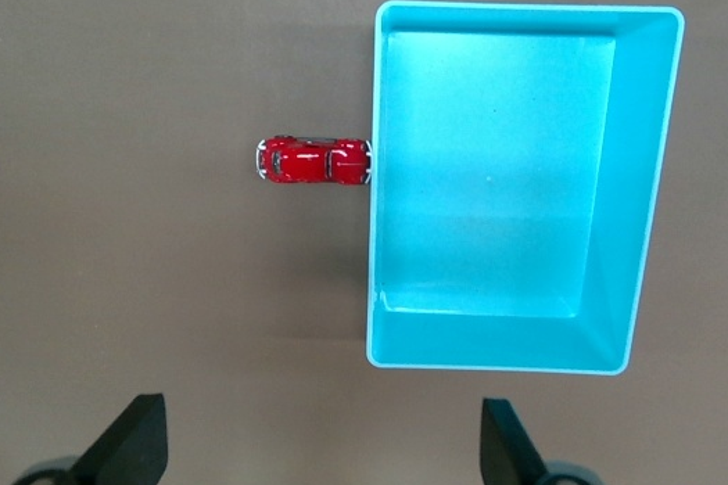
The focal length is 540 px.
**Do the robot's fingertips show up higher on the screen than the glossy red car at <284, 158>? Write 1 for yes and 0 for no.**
0

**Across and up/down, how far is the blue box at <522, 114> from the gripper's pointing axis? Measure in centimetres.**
17.3 centimetres to the right and 11.8 centimetres up

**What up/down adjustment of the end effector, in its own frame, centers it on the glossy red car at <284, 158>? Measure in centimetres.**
7.4 centimetres up

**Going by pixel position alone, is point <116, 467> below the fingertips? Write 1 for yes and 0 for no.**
1

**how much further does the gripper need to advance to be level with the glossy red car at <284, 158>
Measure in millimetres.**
370 millimetres

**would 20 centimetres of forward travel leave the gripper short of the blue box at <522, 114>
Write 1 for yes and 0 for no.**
1

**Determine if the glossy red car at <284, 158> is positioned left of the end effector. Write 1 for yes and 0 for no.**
1

